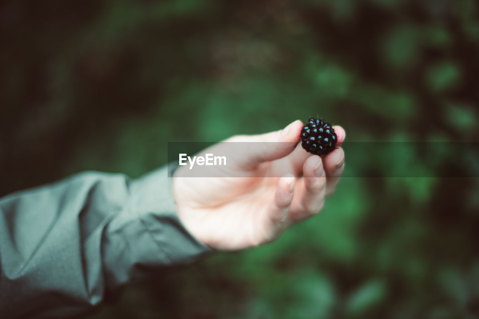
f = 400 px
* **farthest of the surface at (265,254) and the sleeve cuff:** the surface at (265,254)
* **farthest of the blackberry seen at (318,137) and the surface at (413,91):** the surface at (413,91)
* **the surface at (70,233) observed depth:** 30.6 cm
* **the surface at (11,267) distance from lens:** 29.1 cm
